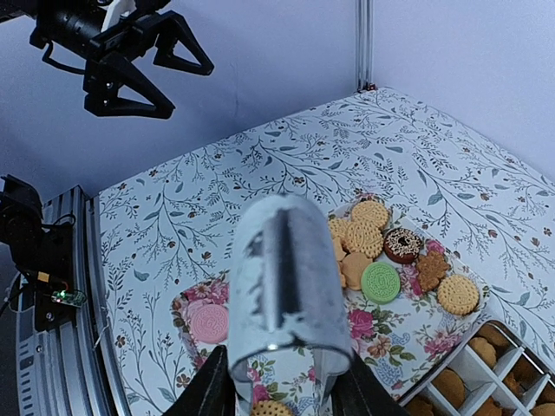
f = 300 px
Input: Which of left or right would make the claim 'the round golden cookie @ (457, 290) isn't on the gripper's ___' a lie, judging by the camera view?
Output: right
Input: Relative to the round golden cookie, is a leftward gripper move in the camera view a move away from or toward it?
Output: away from
